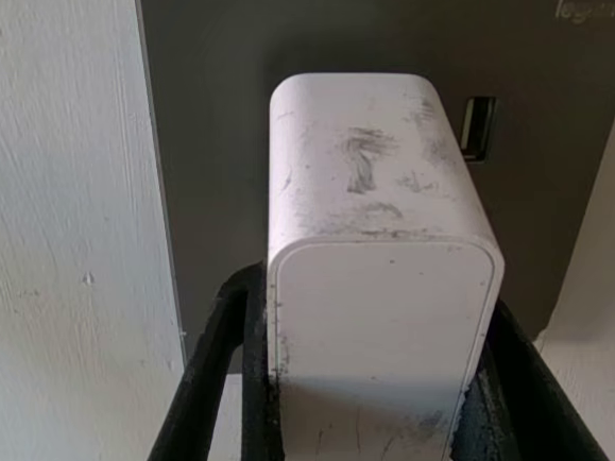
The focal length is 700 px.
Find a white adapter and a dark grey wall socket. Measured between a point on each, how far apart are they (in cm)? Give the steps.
White adapter: at (383, 251), depth ≈ 8.7 cm
Dark grey wall socket: at (520, 35), depth ≈ 12.1 cm
Offset across the image ≈ 4.9 cm
Depth offset = 12.1 - 8.7 = 3.4 cm
Distance = √(offset across the image² + depth offset²) = √(4.9² + 3.4²) = 6.0 cm
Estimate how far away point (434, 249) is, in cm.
8.6
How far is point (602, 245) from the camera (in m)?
0.16
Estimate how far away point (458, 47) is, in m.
0.12
